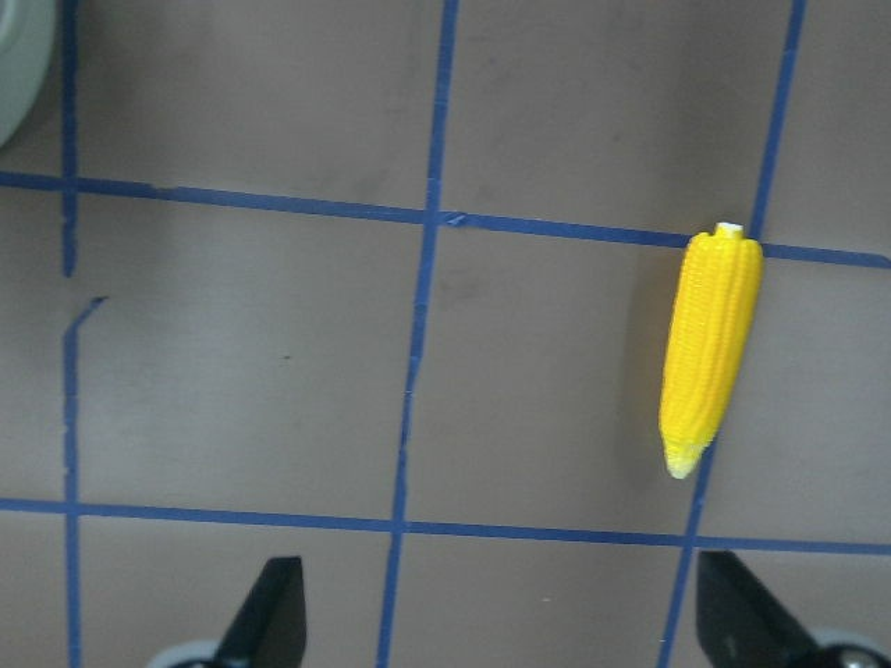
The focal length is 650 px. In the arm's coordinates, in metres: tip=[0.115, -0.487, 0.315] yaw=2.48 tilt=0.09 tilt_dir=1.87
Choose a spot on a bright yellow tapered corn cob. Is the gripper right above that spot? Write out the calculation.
Bright yellow tapered corn cob: at (719, 281)
Where the gripper would land: (434, 347)
Error right in the image ≈ 0.188 m
Error up in the image ≈ 0.046 m
Image right, in the arm's axes = (cos(yaw), sin(yaw)) = (cos(2.48), sin(2.48)) = (-0.789, 0.614)
Image up, in the arm's axes = (-sin(yaw), cos(yaw)) = (-0.614, -0.789)
Move = error right × image right + error up × image up = 0.188 × (-0.789, 0.614) + 0.046 × (-0.614, -0.789) = (-0.177, 0.079) m
New position = tip + move = (0.115, -0.487) + (-0.177, 0.079) = (-0.062, -0.408) m
Distance to move = √((-0.177)² + 0.079²) = 0.194 m
Lined up (within 0.02 m)? 0.194 ≥ 0.02, so no
